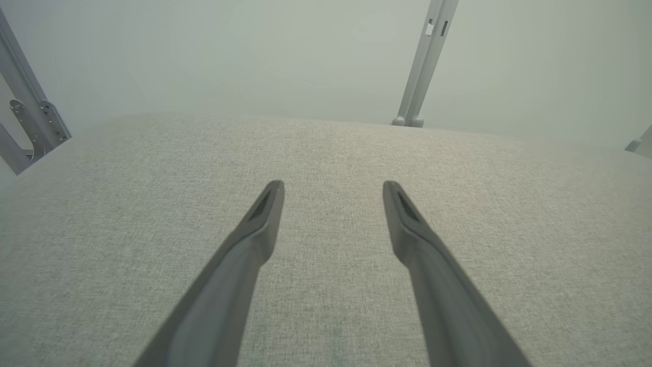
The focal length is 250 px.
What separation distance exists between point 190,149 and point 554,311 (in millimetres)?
366

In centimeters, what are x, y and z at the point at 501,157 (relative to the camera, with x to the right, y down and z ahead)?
(23.7, -2.8, 34.0)

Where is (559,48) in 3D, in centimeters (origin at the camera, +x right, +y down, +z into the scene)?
(61.8, -34.9, 63.9)

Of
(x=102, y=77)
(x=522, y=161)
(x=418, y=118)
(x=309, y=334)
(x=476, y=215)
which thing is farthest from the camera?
(x=418, y=118)

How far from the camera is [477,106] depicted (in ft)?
2.48

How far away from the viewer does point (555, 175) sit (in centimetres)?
32.3

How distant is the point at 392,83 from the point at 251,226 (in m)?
0.68

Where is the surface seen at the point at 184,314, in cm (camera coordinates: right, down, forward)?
(-3.4, 3.2, 5.7)

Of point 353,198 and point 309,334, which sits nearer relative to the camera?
point 309,334

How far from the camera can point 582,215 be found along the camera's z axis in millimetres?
265

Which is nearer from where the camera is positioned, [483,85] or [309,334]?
[309,334]

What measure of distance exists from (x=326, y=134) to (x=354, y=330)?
9.51 inches

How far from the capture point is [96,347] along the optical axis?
0.436 feet

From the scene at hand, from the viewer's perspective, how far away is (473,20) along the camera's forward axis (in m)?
0.57

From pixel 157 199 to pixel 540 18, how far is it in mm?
862

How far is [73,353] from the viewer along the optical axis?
12.9 centimetres

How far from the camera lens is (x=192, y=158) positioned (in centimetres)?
26.9

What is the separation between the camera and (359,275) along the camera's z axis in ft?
0.60

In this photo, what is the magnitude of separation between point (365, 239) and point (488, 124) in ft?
2.66

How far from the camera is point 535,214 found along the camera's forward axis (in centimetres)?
25.5

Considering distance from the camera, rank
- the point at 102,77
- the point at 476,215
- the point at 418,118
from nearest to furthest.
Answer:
the point at 476,215
the point at 102,77
the point at 418,118

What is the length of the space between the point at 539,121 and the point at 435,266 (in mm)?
1034

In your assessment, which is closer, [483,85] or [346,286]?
[346,286]
